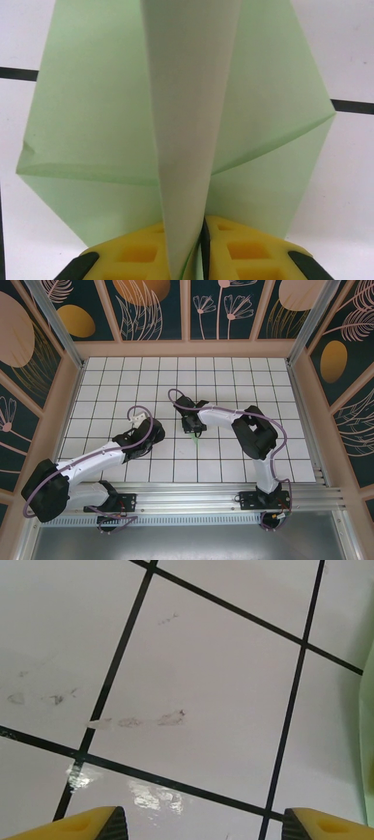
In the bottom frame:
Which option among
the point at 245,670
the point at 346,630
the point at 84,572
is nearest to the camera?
the point at 84,572

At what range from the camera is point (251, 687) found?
0.680ft

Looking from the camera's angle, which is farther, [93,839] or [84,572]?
[84,572]

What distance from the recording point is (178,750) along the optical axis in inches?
7.37

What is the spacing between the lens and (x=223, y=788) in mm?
193

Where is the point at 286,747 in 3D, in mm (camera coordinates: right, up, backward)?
(55, -26, -210)

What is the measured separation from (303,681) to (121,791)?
0.395 ft

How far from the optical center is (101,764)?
0.17 meters

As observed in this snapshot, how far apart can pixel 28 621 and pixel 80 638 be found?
0.92 inches

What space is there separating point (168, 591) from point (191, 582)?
0.01 meters

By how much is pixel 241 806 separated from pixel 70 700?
3.92 inches

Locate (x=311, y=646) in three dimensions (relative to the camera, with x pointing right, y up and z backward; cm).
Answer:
(7.5, 3.2, -22.7)

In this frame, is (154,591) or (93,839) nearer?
(93,839)

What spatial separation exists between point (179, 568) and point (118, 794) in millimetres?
119

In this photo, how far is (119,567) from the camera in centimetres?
18.9

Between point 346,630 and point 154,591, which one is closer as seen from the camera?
point 154,591

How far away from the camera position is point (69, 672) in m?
0.17

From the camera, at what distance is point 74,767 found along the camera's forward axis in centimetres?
16.9

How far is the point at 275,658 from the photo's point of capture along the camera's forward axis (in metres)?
0.22

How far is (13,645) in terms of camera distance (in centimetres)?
16.6

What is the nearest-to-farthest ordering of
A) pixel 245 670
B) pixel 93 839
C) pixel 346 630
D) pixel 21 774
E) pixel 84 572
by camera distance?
pixel 93 839
pixel 21 774
pixel 84 572
pixel 245 670
pixel 346 630

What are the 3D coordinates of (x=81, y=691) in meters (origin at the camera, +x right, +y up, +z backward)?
(-0.047, 0.004, -0.174)

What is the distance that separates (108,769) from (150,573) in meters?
0.10
